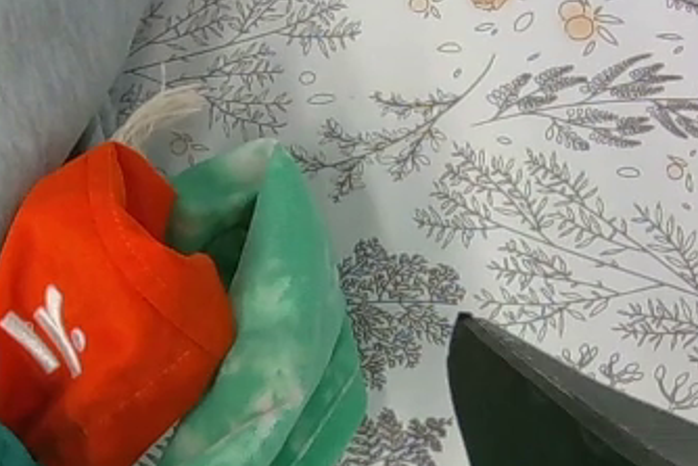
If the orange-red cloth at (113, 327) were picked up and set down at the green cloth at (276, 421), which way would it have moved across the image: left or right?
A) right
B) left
A

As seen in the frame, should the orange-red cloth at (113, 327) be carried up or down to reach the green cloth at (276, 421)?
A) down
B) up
A

